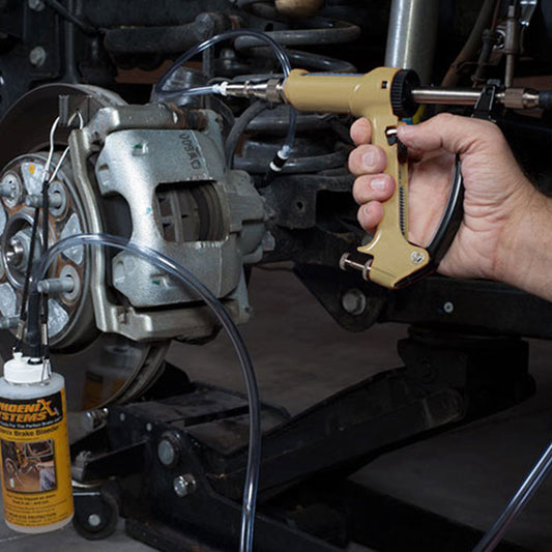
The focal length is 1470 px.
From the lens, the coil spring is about 1241 millimeters away.
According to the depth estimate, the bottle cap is 1095 millimeters from the camera.
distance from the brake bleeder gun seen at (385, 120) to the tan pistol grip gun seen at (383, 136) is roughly 11 millimeters
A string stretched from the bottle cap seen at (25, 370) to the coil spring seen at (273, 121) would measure 310 millimeters.
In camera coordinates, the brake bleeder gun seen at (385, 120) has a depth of 1025 millimeters.
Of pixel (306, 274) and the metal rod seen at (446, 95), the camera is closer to the metal rod seen at (446, 95).
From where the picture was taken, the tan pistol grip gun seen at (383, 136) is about 1029 millimeters away.
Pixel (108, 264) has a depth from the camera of 1089 millimeters.
